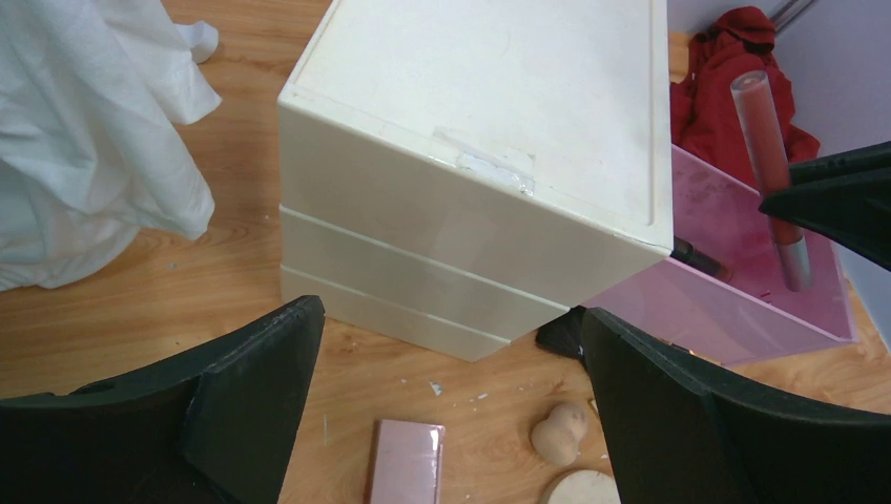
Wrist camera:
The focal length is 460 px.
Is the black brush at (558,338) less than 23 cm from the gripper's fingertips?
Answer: No.
